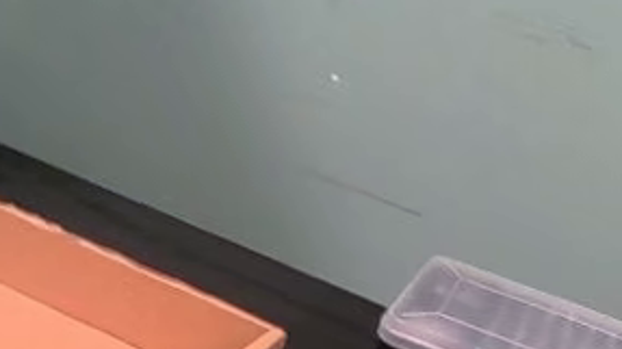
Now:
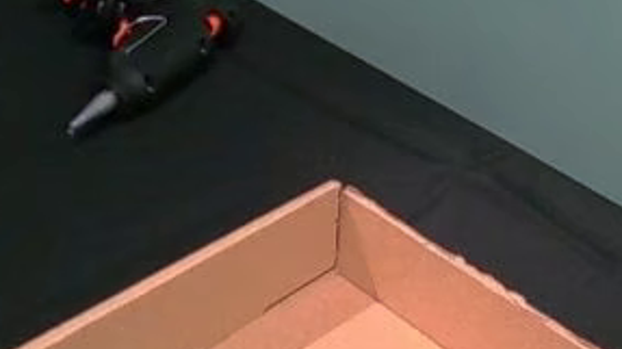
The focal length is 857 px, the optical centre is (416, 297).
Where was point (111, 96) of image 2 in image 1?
out of view
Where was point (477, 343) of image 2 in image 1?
[29, 274]
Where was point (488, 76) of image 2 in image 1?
[100, 184]
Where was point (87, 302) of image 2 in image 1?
out of view
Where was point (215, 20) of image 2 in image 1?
out of view
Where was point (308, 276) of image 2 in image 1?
out of view
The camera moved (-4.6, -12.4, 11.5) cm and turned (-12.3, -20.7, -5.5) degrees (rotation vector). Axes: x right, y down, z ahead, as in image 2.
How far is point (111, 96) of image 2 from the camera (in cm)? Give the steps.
Match in image 1: out of view, so can't triangulate
Estimated depth ~ 37.5 cm
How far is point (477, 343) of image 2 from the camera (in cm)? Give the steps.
Match in image 1: (29, 274)
Lens distortion: small
Corrected for the turn = (29, 274) rotated by (12.3, 20.7, 5.5) degrees = (369, 74)
Shift in y = 74 - 343 = -269 px
Pixels from centre = 74 - 297 = -223 px
Depth = (focal length * move down - pixels from centre * move ahead) / shift = (857 * (-12.4) - (-223) * 11.5) / (-269) = (-10626.8 - (-2564.5)) / (-269) = -8062.3 / (-269) = 30.0 cm
